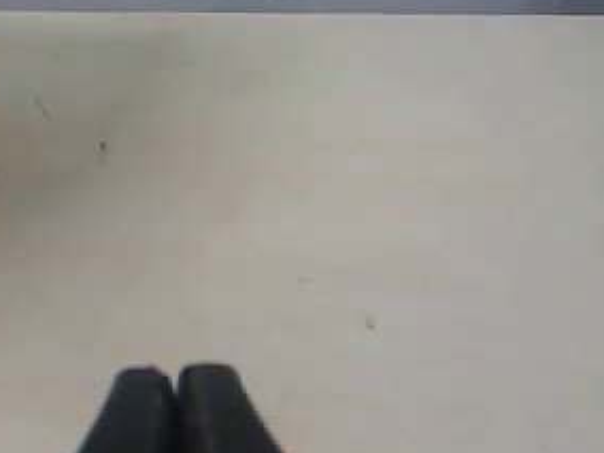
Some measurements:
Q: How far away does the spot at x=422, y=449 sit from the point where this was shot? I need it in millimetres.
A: About 373 mm.
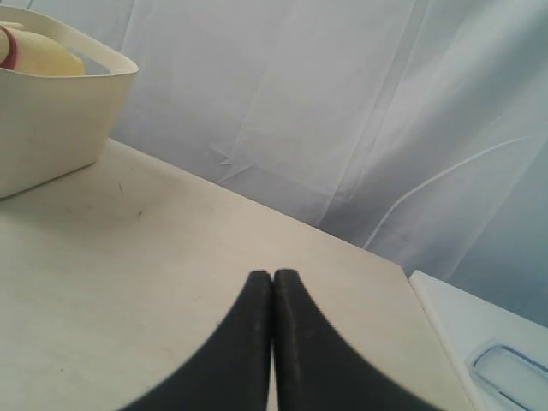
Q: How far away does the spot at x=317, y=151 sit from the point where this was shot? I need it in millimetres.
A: About 799 mm.
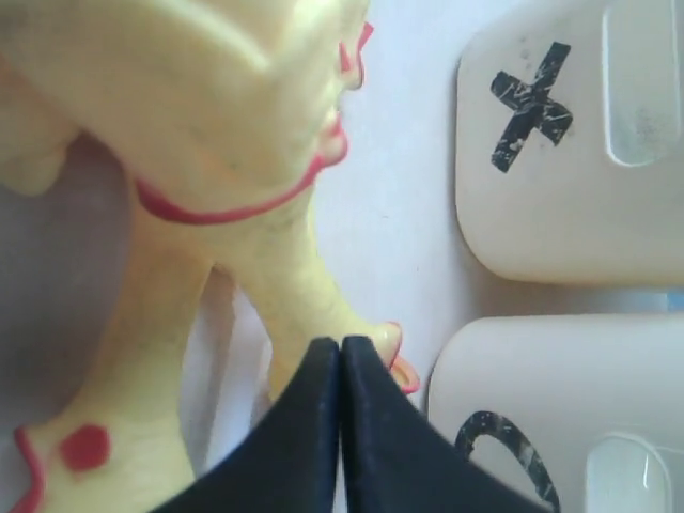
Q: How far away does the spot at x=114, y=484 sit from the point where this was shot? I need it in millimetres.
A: About 145 mm.
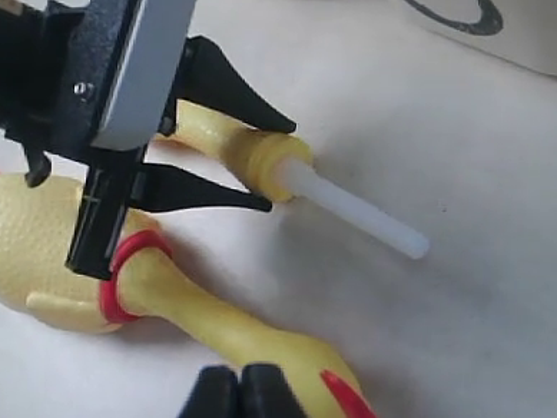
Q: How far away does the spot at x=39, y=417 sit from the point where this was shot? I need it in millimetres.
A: About 416 mm.
